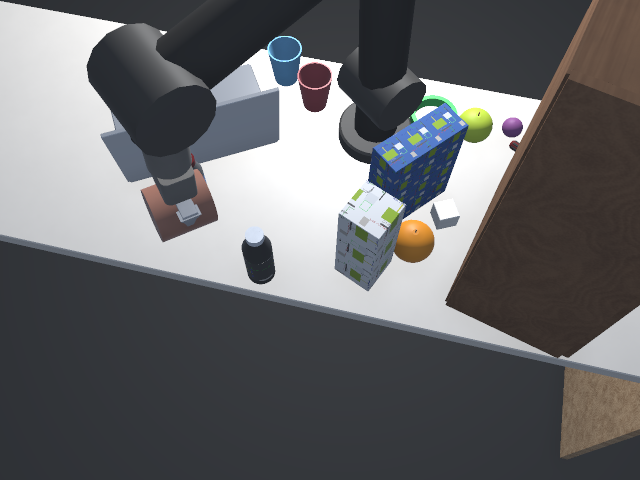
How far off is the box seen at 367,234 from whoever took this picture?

91.3 cm

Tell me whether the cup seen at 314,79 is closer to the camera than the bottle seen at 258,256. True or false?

False

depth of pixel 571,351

100.9 cm

